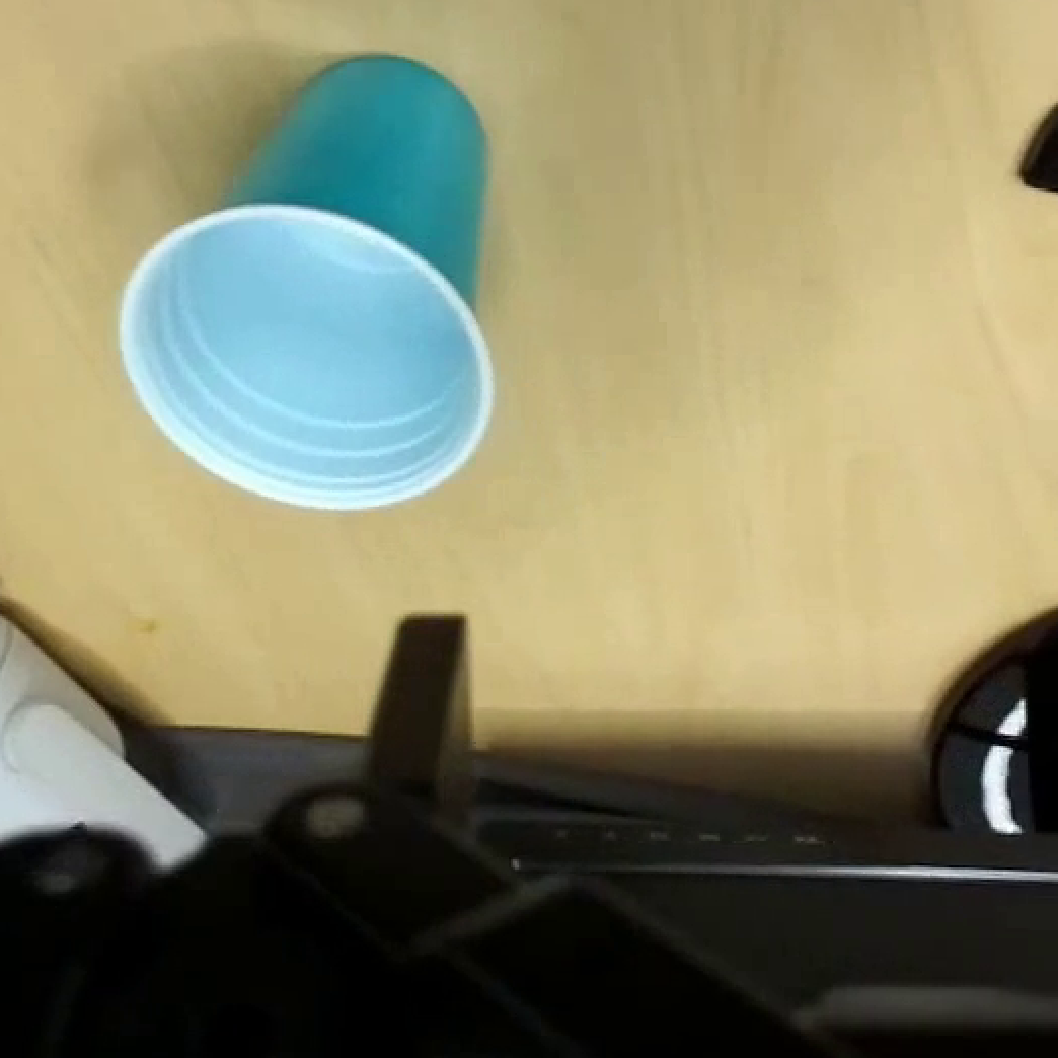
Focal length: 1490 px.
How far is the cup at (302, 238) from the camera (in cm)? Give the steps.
Real size ≈ 11.8 cm
Opposite edges: (299, 93), (310, 507)
Apparent size = √((310 - 299)² + (507 - 93)²) = 414 px
Depth = focal length · real size / apparent size = 1490 · 11.8 / 414 = 42.5 cm
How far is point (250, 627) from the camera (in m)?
0.641
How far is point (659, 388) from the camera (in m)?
0.523
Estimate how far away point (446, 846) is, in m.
0.112
